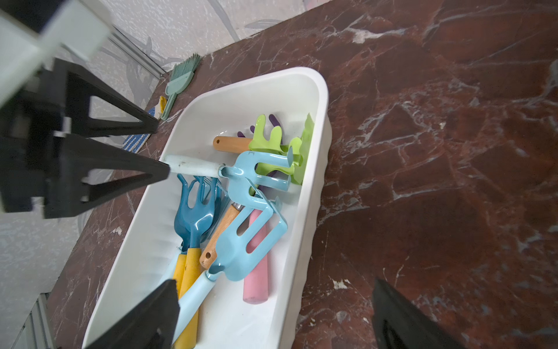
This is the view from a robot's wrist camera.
How far to the left or right of where the gripper is pointing is the pink handle?
Answer: 1.7 centimeters to the left
